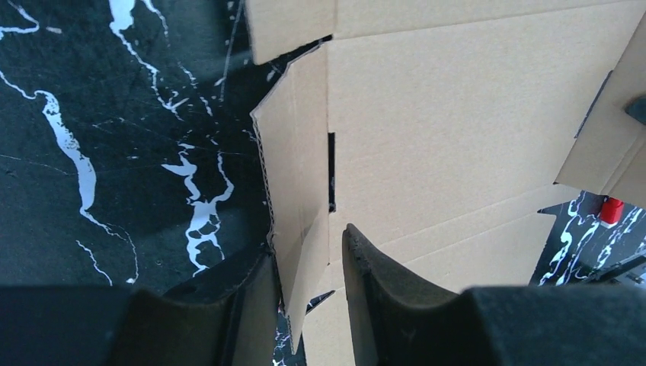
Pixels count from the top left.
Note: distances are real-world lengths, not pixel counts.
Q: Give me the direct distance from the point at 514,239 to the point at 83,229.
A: ~31.7 cm
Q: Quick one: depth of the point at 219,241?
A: Around 16.9 cm.
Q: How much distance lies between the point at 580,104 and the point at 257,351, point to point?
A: Around 27.0 cm, point to point.
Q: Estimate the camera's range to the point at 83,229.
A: Somewhere near 13.9 cm.
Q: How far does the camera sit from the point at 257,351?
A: Depth: 8.3 cm.
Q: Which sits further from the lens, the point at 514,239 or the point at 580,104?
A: The point at 514,239, I'd say.
